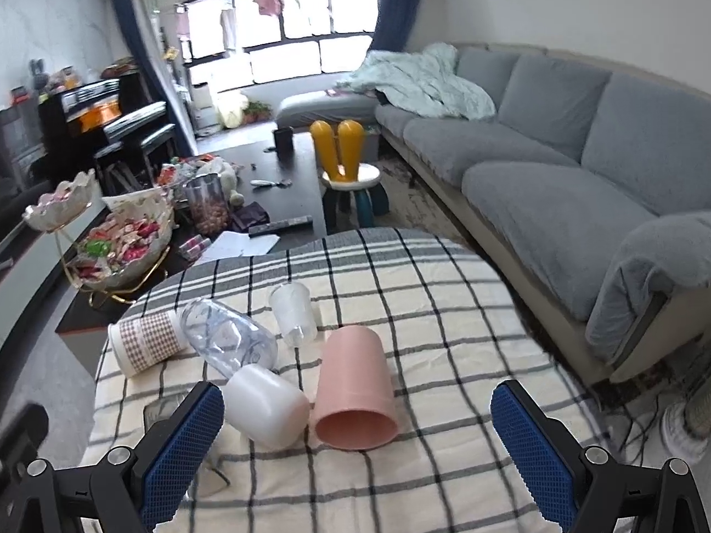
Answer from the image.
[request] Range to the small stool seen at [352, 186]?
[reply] From where the picture was taken, the small stool seen at [352, 186] is about 136.8 cm away.
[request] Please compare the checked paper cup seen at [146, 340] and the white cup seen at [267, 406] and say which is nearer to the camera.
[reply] Between the checked paper cup seen at [146, 340] and the white cup seen at [267, 406], the lens is nearest to the white cup.
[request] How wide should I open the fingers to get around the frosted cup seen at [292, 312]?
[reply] The real-world width of the frosted cup seen at [292, 312] is close to 4.9 cm.
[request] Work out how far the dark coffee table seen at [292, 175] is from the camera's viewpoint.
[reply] In this image, the depth of the dark coffee table seen at [292, 175] is roughly 109.8 cm.
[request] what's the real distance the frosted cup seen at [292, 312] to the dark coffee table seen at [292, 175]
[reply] Measured point to point, the frosted cup seen at [292, 312] and the dark coffee table seen at [292, 175] are 84.1 cm apart.
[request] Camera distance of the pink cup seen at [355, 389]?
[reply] The distance from the camera to the pink cup seen at [355, 389] is 26.9 cm.
